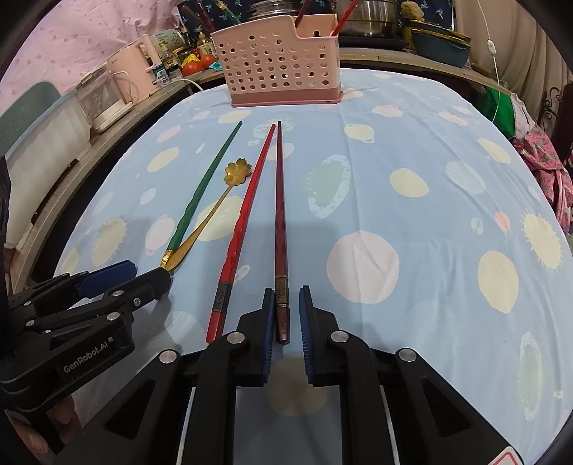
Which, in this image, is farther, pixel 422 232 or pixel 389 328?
pixel 422 232

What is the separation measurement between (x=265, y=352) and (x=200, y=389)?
0.029 m

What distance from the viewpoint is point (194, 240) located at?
0.538ft

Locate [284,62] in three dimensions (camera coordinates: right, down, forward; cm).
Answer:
(-0.5, -24.9, 23.7)

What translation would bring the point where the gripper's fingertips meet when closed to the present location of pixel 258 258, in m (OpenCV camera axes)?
(-0.020, -0.025, 0.015)

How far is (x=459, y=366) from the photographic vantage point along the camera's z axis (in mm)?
81

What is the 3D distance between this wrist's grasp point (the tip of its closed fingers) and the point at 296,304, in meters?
0.007

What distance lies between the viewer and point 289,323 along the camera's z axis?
117 millimetres

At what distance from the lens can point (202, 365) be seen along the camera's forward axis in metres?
0.061

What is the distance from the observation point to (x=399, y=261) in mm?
126

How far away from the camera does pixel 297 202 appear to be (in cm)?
16.7

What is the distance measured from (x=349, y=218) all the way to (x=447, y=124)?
0.228 metres

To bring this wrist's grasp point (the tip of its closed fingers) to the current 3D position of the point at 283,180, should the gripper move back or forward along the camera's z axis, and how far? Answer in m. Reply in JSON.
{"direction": "forward", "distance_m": 0.054}

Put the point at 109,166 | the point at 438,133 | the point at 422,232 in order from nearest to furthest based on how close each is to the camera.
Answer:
the point at 422,232
the point at 438,133
the point at 109,166

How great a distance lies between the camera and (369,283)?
0.122m

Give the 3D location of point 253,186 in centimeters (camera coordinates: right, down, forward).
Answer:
(-2.9, -4.6, 18.2)

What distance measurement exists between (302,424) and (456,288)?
11.9 cm

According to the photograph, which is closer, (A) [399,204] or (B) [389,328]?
(B) [389,328]

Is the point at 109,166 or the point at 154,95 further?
the point at 154,95

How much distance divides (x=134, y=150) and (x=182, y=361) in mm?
414

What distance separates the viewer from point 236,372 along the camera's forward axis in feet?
0.211

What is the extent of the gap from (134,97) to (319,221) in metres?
0.808

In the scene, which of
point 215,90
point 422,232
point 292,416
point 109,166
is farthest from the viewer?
point 215,90

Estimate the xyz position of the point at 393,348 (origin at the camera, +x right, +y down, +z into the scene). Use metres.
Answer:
(0.056, 0.058, 0.099)

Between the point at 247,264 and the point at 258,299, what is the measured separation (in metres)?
0.025

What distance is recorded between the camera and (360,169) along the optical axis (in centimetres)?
17.6

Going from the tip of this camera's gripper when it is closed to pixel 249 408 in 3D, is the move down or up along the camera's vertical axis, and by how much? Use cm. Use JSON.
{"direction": "down", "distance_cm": 5.3}
